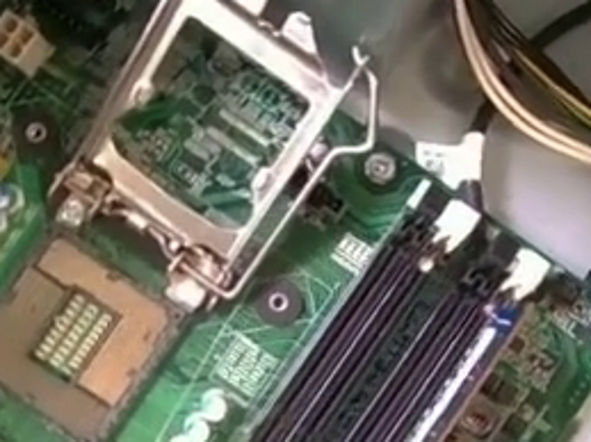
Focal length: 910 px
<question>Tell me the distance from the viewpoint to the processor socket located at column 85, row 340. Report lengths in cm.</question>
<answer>Its depth is about 22.7 cm.</answer>
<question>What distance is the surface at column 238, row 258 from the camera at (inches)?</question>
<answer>9.0 in or so.</answer>
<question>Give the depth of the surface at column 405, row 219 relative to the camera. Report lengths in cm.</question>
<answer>Maybe 22.0 cm.</answer>
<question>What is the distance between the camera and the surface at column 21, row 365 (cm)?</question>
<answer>It's roughly 22.5 cm from the lens.</answer>
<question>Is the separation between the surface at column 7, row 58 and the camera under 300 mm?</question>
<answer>yes</answer>
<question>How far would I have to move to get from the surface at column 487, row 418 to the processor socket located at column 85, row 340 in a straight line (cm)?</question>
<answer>The distance is about 10.2 cm.</answer>
